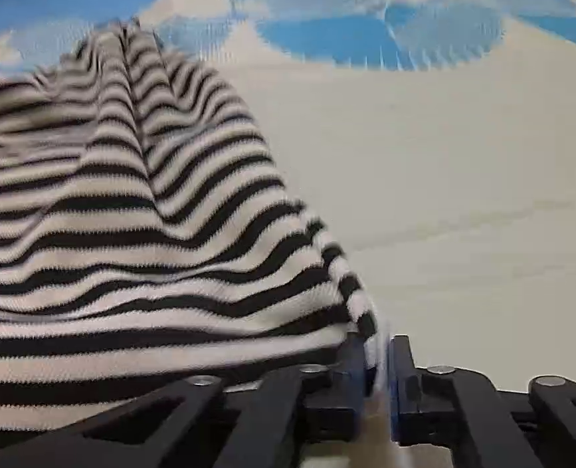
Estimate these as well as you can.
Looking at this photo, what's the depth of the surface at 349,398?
Looks like 9.3cm.

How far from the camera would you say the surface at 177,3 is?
That's 57.2cm.

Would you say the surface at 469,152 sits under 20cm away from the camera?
No

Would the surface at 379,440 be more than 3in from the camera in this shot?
Yes

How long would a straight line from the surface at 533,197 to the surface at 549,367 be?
The distance is about 12.1cm.

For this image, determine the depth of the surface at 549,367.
18.4cm from the camera.

